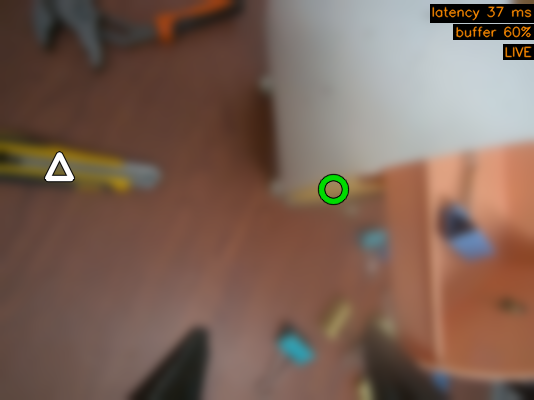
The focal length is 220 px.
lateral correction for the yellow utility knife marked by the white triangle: Left.
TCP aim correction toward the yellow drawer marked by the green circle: 30mm right and 29mm up.
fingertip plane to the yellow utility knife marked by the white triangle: 122mm.
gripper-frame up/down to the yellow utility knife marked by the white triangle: 30mm up.
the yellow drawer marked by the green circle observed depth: 151mm.
